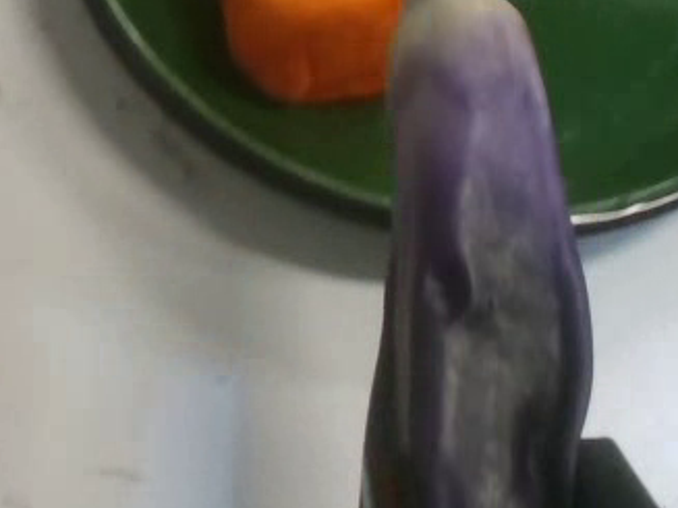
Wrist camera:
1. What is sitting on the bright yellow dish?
The dish is green, with an orange item on it.
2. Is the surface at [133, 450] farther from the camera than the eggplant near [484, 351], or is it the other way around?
the surface at [133, 450]
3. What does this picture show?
A long purple eggplant is held close to the camera above a white surface, with a green dish holding an orange item behind it.
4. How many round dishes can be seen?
There is one round dish.
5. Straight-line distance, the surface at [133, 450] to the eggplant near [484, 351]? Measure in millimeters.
155 millimeters
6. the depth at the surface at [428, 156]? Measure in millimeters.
174 millimeters
